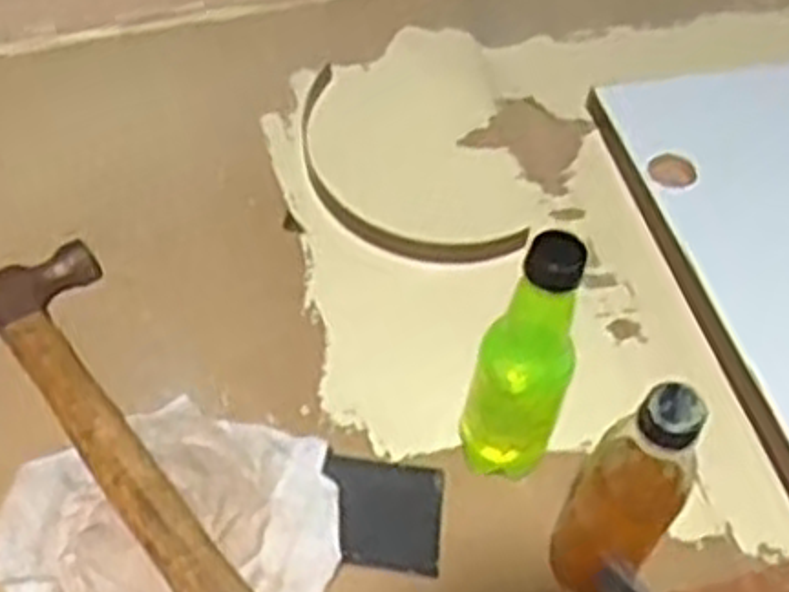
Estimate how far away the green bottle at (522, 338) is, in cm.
68.2
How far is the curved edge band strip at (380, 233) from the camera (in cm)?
89.5
